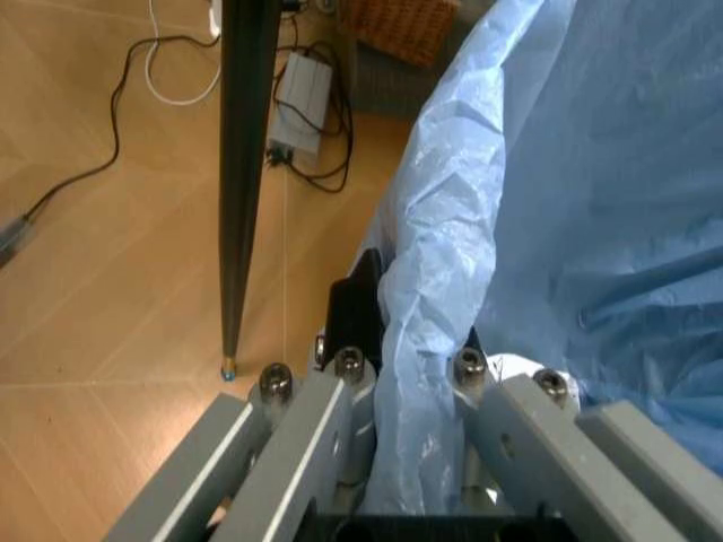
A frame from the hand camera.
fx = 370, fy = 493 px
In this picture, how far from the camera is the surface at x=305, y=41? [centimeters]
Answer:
The camera is 115.1 centimeters from the surface at x=305, y=41.
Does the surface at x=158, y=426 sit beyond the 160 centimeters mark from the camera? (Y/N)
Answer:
N
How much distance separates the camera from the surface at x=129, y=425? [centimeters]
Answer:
The surface at x=129, y=425 sits about 72.1 centimeters away.
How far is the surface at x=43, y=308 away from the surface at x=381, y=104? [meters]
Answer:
It comes to 0.919 meters.
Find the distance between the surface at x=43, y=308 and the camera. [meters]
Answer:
0.750 meters from the camera.
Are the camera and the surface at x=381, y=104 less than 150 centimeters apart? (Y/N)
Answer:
Y
